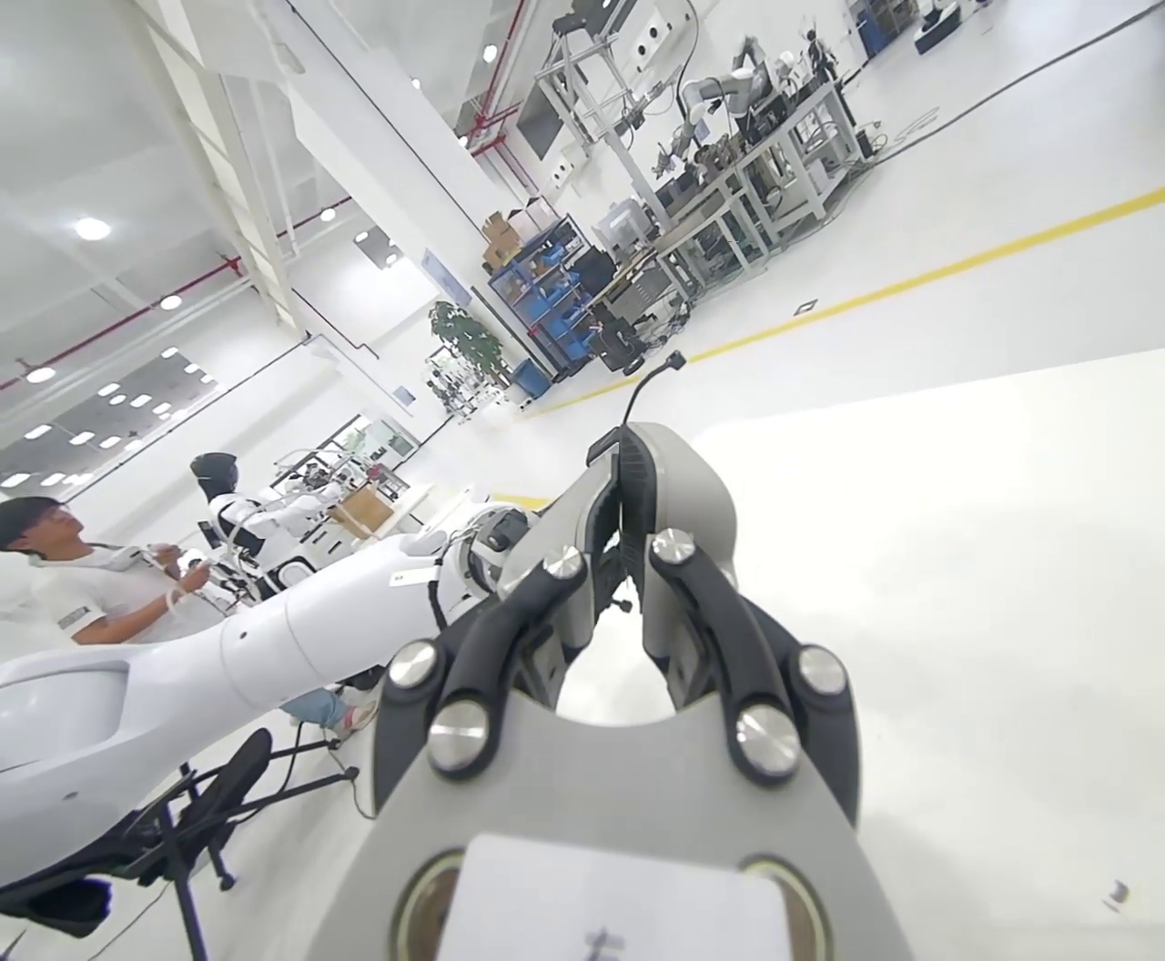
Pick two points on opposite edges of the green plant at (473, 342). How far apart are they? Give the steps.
Physical span ≈ 137.7 cm
Endpoints: (432, 306), (508, 374)
Span in pixels = sqrt((508 - 432)^2 + (374 - 306)^2) = 102 px
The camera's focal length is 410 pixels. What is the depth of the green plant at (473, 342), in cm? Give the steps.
Depth = focal length * physical span / span in pixels = 410 * 137.7 / 102 = 553.5 cm
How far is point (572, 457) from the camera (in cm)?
316.8
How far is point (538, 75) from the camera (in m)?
3.55
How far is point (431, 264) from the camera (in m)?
5.03
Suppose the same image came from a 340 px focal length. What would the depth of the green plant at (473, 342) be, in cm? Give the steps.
Depth = focal length * physical span / span in pixels = 340 * 137.7 / 102 = 459.0 cm
